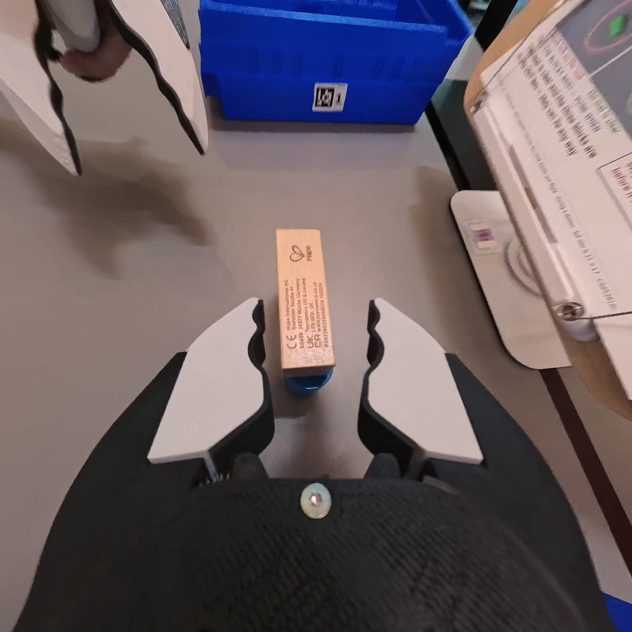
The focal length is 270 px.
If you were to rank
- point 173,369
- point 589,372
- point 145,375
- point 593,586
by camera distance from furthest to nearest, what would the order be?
point 145,375, point 589,372, point 173,369, point 593,586

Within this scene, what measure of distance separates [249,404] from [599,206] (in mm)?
232

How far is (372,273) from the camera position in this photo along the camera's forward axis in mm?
277

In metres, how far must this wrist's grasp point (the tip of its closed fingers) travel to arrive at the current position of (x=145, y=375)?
0.160

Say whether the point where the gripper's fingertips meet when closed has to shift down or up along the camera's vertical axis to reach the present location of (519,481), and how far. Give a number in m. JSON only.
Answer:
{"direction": "down", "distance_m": 0.043}

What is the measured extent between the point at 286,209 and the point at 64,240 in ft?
0.690

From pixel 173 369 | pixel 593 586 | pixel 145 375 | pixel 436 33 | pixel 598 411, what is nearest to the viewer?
pixel 593 586

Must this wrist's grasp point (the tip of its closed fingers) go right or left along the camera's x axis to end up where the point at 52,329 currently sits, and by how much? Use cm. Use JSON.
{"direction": "left", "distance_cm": 21.3}

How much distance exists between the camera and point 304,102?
0.327 meters

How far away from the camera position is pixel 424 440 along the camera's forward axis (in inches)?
2.53

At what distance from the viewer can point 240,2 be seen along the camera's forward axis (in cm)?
36.9

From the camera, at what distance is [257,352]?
10.3cm

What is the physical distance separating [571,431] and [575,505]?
5.9 centimetres

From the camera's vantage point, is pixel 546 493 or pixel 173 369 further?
pixel 173 369

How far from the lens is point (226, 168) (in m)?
0.305

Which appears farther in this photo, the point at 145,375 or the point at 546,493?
the point at 145,375

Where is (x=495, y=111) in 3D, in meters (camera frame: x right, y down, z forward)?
(0.147, -0.167, 0.217)

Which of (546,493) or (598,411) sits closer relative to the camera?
(546,493)

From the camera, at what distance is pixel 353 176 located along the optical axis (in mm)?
327

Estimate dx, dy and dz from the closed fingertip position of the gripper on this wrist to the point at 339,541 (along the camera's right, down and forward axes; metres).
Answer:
(0.004, 0.046, -0.100)

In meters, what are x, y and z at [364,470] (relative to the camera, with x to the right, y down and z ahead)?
(0.037, 0.120, 0.206)

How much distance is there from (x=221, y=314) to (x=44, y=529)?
0.177 m

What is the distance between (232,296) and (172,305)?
52 mm

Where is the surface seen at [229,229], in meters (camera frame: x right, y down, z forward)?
(-0.090, -0.089, 0.274)

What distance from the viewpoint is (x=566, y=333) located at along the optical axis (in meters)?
0.172

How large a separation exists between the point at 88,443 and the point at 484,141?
0.379m

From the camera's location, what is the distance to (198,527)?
46mm
